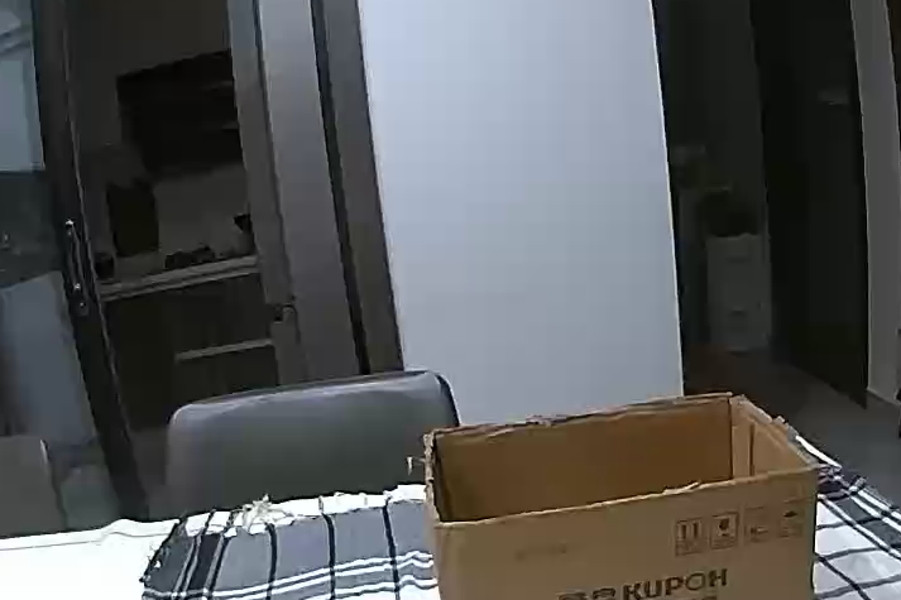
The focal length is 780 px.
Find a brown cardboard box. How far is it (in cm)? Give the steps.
Position in the image: (612, 556)
Endpoints: (438, 579), (813, 529)
Apparent size = sqrt((813 - 438)^2 + (579 - 529)^2) = 378 px
Physical size: about 22.8 cm
Distance from the camera = focal length * physical size / apparent size = 780 * 22.8 / 378 = 47.0 cm
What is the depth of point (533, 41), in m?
1.437
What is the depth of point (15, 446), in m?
0.845
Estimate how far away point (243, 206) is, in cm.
356.9
